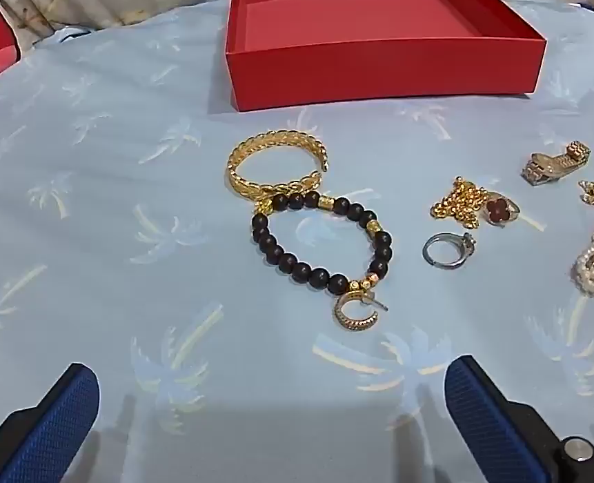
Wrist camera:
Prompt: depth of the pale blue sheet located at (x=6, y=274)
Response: 18.9 cm.

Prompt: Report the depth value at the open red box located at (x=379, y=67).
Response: 27.4 cm.

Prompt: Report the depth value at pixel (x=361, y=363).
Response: 15.0 cm.

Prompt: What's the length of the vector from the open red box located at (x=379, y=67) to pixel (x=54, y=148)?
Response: 25.0 cm.

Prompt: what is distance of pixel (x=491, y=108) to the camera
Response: 28.5 cm.

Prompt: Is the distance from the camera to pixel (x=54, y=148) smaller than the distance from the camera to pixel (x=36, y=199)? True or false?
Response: False.

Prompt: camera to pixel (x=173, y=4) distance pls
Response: 51.8 cm.

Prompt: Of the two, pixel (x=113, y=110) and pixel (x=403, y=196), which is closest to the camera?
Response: Pixel (x=403, y=196).

